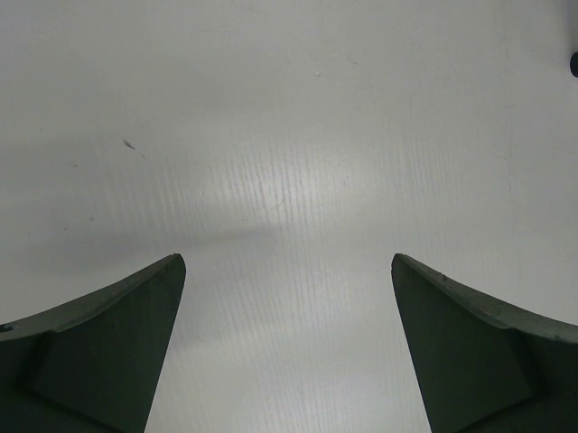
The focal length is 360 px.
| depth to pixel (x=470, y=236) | 296 mm |
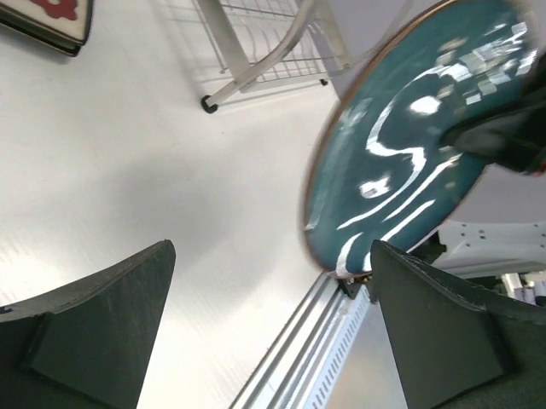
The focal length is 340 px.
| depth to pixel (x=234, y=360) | 365 mm |
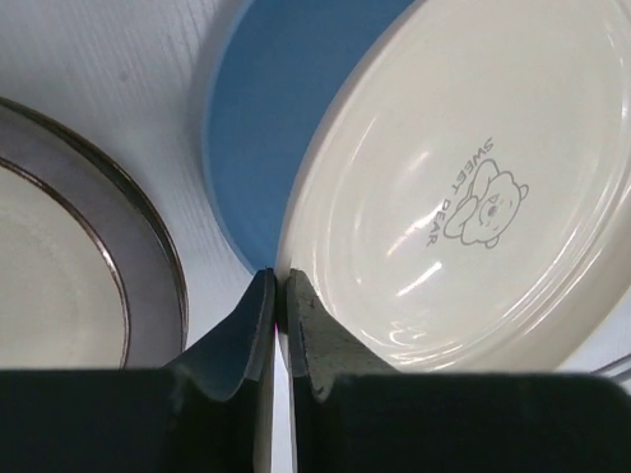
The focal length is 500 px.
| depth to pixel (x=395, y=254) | 187 mm |
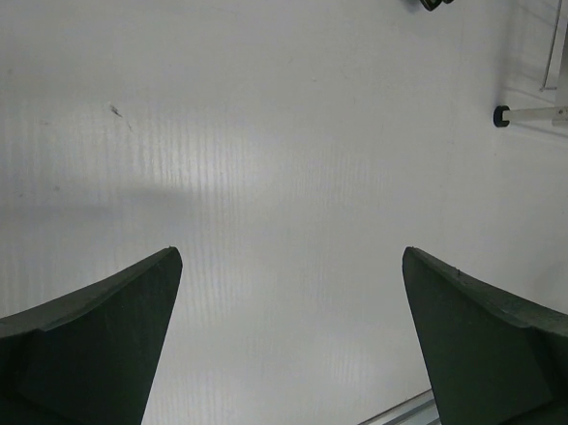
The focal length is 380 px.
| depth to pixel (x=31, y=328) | 72 mm |
